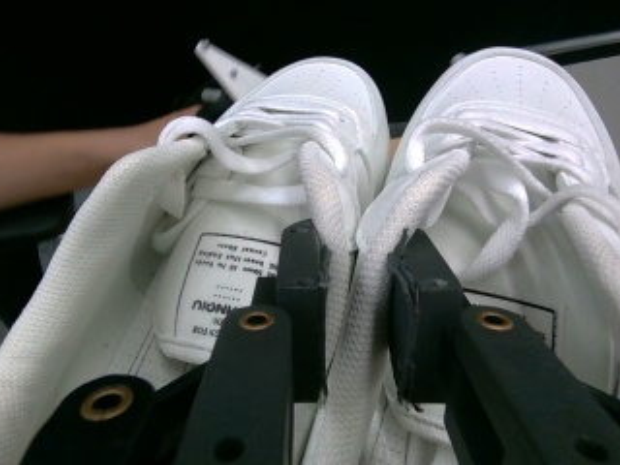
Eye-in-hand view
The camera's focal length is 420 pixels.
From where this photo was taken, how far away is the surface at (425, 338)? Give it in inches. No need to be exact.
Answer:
3 inches
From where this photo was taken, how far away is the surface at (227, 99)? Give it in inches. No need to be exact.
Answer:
13 inches
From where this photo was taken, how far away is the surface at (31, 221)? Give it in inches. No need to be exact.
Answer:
18 inches
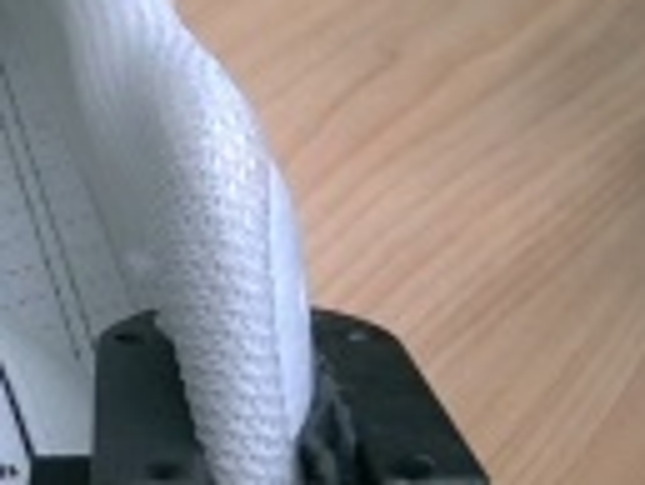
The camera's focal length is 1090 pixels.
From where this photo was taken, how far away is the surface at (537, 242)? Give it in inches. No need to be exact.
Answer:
13 inches
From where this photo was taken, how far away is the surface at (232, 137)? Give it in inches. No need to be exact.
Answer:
4 inches
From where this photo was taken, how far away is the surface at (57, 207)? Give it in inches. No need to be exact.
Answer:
6 inches
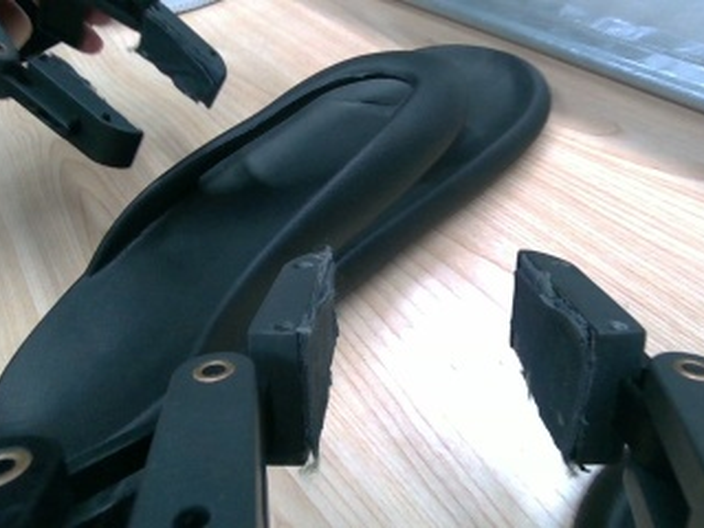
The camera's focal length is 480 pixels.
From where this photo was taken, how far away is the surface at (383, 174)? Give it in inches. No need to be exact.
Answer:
7 inches
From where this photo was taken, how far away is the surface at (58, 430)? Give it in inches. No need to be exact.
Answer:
7 inches
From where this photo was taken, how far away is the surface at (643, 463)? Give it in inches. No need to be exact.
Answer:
3 inches
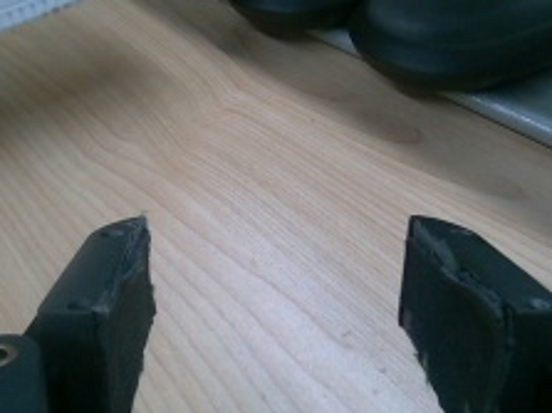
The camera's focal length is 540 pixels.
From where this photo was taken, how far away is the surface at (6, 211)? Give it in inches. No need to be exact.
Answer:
10 inches
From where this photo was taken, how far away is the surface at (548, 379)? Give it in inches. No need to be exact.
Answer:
3 inches
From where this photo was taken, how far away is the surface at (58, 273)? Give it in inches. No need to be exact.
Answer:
9 inches
